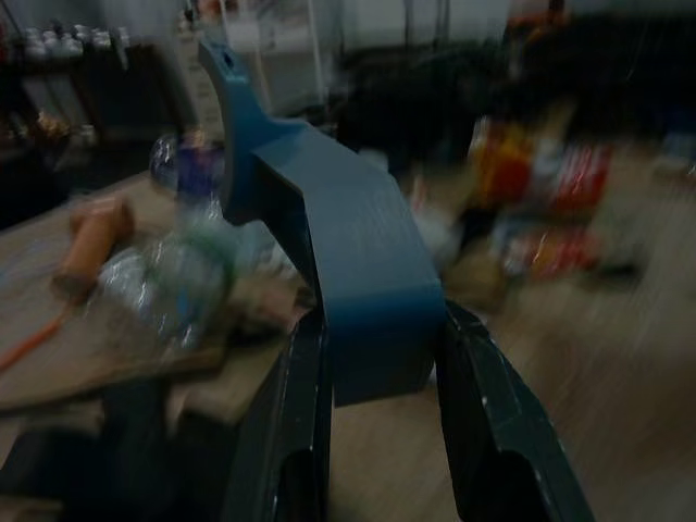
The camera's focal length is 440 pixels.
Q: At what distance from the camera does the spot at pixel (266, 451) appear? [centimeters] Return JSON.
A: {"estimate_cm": 6.4}
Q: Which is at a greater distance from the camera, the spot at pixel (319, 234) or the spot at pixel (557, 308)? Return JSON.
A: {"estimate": "spot at pixel (557, 308)"}
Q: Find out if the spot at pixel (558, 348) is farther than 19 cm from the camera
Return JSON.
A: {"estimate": true}
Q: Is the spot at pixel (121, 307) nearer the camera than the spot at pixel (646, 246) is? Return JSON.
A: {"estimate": true}
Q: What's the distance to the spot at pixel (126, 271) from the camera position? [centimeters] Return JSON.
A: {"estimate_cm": 28.0}
